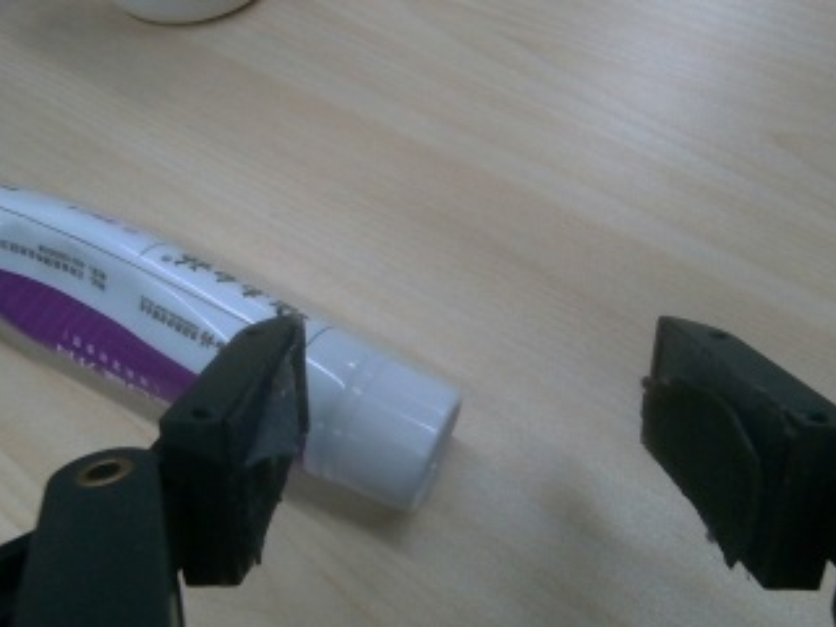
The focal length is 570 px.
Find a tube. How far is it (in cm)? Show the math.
Position in the image: (116, 299)
Opposite edges: (123, 382), (184, 252)
Size in the image = √((184 - 123)² + (382 - 252)²) = 144 px
Actual size ≈ 3.4 cm
Distance = focal length · actual size / size in the image = 570 · 3.4 / 144 = 13.5 cm
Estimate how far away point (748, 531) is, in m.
0.070
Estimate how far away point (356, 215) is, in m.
0.169
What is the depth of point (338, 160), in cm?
17.9
